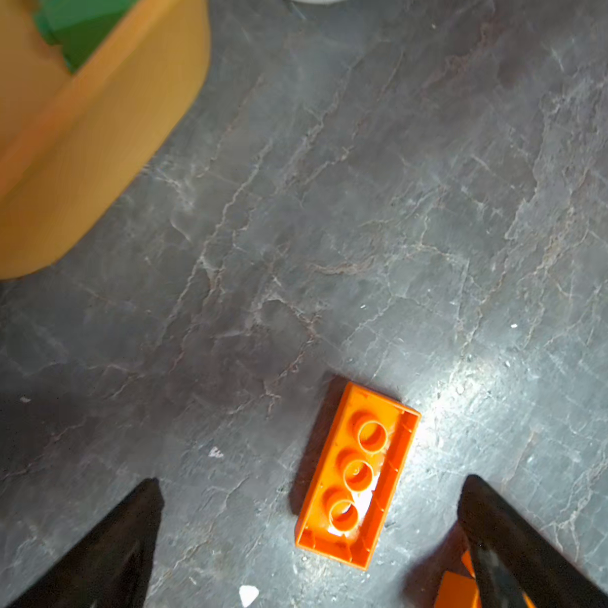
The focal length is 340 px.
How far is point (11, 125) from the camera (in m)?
0.137
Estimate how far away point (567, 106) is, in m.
0.166
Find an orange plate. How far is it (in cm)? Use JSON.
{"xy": [373, 429], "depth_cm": 14.5}
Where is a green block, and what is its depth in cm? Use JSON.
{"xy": [75, 24], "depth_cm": 11.1}
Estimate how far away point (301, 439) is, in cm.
15.2
